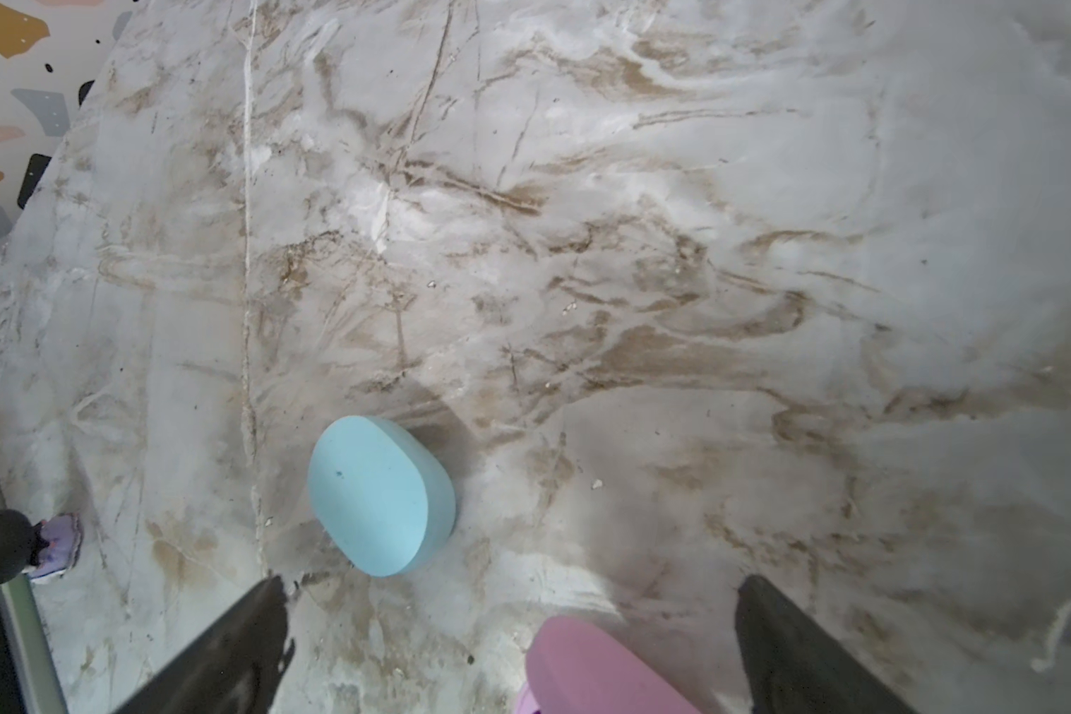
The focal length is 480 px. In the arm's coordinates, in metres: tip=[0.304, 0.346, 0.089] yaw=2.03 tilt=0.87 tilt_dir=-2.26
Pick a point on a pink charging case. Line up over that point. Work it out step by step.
Pink charging case: at (600, 710)
Going straight down, the gripper lands at: (599, 559)
Offset right in the image ≈ 0.013 m
Offset up in the image ≈ -0.022 m
Image right, in the arm's axes = (cos(yaw), sin(yaw)) = (cos(2.03), sin(2.03)) = (-0.443, 0.896)
Image up, in the arm's axes = (-sin(yaw), cos(yaw)) = (-0.896, -0.443)
Move = offset right * image right + offset up * image up = 0.013 * (-0.443, 0.896) + (-0.022) * (-0.896, -0.443) = (0.014, 0.021) m
Goal = tip + move = (0.304, 0.346) + (0.014, 0.021) = (0.318, 0.367) m
Length of the move = sqrt(0.014^2 + 0.021^2) = 0.025 m
Lined up to begin with (within 0.02 m)? 0.025 >= 0.02, so no
